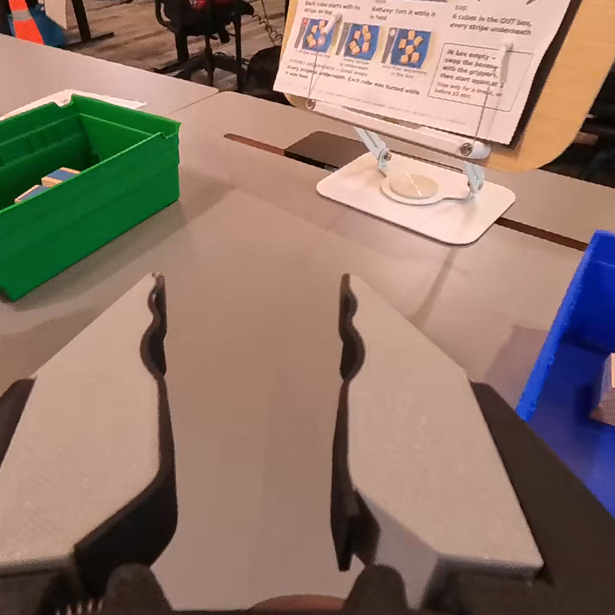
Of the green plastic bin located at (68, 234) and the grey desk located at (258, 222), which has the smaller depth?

green plastic bin

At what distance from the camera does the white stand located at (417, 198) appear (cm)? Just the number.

64.2

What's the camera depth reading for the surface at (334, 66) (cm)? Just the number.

54.5

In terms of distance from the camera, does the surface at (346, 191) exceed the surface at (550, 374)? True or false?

true

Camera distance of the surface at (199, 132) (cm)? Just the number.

81.6

